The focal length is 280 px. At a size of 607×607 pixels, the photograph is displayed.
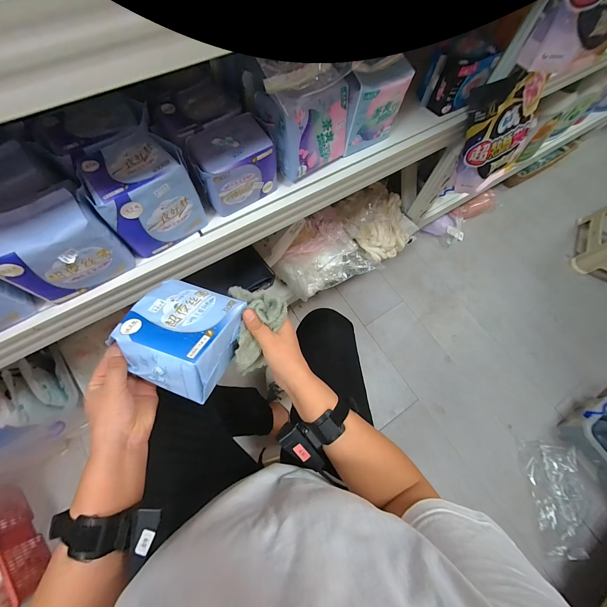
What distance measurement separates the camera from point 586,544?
77.6 cm

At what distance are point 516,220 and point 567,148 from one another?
469mm

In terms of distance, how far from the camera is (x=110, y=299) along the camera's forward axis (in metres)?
0.44

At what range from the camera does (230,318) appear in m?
0.35

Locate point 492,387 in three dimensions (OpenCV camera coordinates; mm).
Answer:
(675, 298, 982)

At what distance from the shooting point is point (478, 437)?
3.042 ft

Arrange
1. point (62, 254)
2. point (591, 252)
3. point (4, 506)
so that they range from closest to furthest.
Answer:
point (62, 254)
point (4, 506)
point (591, 252)

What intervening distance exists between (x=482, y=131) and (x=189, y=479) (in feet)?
2.86

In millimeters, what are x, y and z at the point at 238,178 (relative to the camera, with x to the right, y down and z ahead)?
(-98, -188, 415)

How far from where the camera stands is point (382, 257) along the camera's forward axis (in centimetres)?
89.9

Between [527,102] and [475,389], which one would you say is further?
[475,389]

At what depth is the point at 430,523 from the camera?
0.27 metres

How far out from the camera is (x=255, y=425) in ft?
2.31

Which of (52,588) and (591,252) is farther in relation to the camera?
(591,252)

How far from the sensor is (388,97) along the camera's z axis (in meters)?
0.45

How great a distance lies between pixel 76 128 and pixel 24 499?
100.0 cm

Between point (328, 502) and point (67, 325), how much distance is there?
0.45 metres

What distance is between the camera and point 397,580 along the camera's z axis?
7.89 inches

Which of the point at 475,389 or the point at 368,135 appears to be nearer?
the point at 368,135

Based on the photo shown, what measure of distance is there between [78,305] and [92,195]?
174 millimetres

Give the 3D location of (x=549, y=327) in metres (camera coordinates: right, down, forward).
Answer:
(0.936, 0.093, 1.049)

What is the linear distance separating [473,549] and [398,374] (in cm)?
77.2

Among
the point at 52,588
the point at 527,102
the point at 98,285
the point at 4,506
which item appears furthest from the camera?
the point at 4,506
